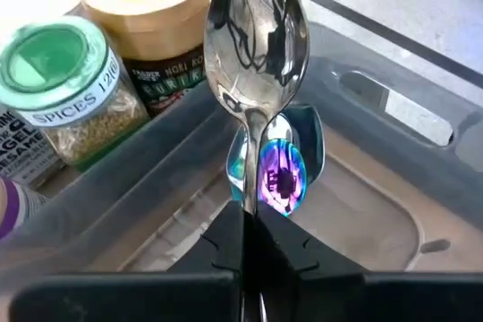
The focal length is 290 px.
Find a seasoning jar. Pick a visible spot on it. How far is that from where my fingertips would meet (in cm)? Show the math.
Where the fingertips would meet: at (246, 211), depth: about 10.9 cm
Seasoning jar: at (56, 79), depth: about 9.9 cm
Ahead = object depth - fingertip depth = 9.9 - 10.9 = -1.0 cm
Right of the fingertips: about -6.7 cm
Down from the fingertips: about -4.8 cm
Total distance = sqrt(ahead^2 + right^2 + down^2) = sqrt((-1.0)^2 + (-6.7)^2 + (-4.8)^2) = 8.3 cm
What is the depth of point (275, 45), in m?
0.10
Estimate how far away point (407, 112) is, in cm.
20.4
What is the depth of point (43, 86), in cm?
9.9
